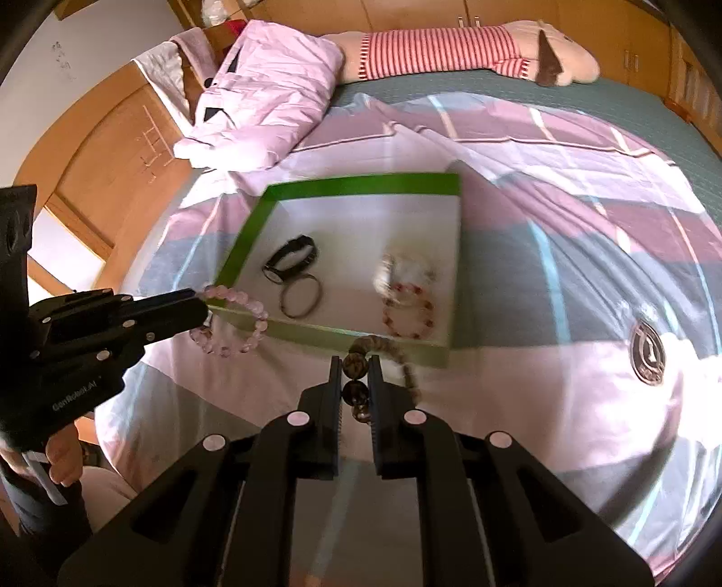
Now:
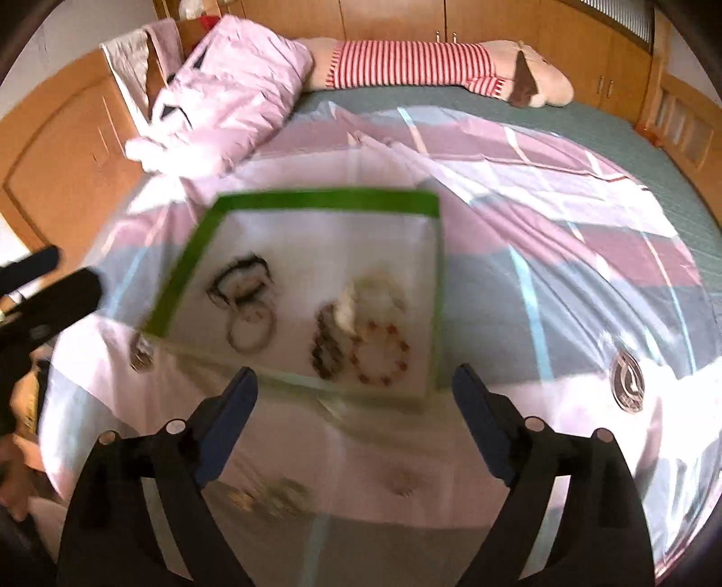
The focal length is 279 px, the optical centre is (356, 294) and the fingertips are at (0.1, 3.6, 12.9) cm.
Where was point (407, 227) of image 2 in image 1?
[434, 205]
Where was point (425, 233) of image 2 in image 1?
[449, 210]
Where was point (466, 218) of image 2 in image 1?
[490, 196]
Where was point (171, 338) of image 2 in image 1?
[230, 311]
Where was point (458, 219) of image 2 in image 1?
[482, 197]
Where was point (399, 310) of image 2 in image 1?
[427, 277]
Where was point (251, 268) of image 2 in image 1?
[301, 248]
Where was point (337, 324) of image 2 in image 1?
[375, 290]
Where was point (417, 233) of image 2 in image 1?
[442, 210]
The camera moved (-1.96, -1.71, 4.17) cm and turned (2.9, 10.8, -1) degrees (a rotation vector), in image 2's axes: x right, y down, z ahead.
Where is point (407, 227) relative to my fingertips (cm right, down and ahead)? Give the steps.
Match in image 1: (434, 205)
Lens distortion: too large to triangulate
Depth: about 31.1 cm
Right of the camera: about 5.9 cm
Down from the camera: about -7.7 cm
From the fingertips = (right, down, depth) - fingertips = (5.9, -7.7, 31.1) - (0.1, 3.6, 12.9) = (5.8, -11.3, 18.2) cm
Would the fingertips close on that exact spot? no
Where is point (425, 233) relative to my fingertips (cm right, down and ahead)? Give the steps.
Match in image 1: (449, 210)
Lens distortion: too large to triangulate
Depth: about 31.3 cm
Right of the camera: about 8.0 cm
Down from the camera: about -7.1 cm
From the fingertips = (right, down, depth) - fingertips = (8.0, -7.1, 31.3) - (0.1, 3.6, 12.9) = (7.9, -10.7, 18.4) cm
Would the fingertips close on that exact spot? no
